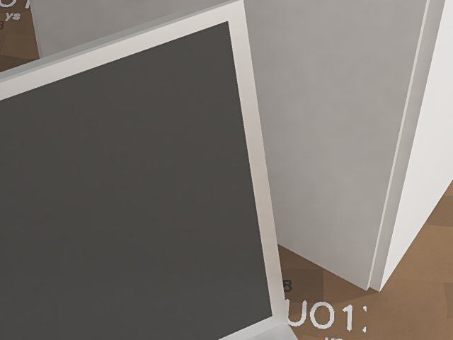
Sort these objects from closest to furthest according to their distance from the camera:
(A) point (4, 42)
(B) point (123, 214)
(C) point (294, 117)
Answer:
(B) point (123, 214), (C) point (294, 117), (A) point (4, 42)

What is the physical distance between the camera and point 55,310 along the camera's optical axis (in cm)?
55.3

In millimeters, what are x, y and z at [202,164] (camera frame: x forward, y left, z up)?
(548, 12, 3)

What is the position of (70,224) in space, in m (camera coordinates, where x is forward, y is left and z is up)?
(0.531, 0.074, -0.026)

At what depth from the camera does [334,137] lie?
0.572 metres

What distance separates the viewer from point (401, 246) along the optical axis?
653 millimetres

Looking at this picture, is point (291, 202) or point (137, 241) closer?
point (137, 241)

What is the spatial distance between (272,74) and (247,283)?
11.5 centimetres

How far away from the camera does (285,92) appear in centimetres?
56.9

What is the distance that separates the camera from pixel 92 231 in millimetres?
539

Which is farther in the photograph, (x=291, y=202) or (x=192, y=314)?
(x=291, y=202)

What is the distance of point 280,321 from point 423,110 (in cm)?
16.1

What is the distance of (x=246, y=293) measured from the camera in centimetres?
60.4

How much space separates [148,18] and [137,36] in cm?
9.6

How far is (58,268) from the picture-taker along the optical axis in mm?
541

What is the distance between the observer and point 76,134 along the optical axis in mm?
508

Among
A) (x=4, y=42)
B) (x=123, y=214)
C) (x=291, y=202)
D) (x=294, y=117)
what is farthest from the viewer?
(x=4, y=42)

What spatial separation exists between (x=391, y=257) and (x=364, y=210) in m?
0.052

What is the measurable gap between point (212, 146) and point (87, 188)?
65mm

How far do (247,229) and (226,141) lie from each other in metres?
0.057

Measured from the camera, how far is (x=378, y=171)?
22.47 inches

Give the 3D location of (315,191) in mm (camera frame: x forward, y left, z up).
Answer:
(615, -49, -12)

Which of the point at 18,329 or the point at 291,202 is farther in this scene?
the point at 291,202
